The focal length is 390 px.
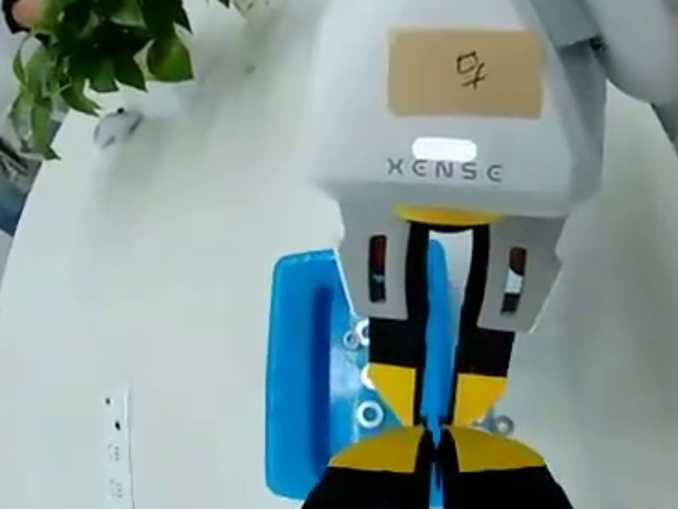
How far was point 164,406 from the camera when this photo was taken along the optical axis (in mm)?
338

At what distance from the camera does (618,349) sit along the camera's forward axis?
0.708 feet

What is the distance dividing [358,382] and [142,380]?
0.244 m

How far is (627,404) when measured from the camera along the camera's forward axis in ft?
0.650

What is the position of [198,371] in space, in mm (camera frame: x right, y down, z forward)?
(-137, 106, 338)

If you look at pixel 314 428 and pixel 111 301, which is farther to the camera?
pixel 111 301

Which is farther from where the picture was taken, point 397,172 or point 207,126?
point 207,126

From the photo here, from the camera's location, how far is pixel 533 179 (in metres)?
0.055

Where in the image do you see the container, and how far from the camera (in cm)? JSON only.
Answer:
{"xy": [301, 382], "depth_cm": 27.9}

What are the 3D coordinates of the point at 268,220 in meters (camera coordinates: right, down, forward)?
(-0.070, -0.033, 0.377)

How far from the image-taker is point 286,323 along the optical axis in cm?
27.6

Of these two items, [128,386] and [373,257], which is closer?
[373,257]

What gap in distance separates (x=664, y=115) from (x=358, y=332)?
36.1cm

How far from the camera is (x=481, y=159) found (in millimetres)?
57

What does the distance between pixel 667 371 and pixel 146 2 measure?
0.618m

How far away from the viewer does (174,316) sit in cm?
37.6

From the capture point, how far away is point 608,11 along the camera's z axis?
0.041 meters
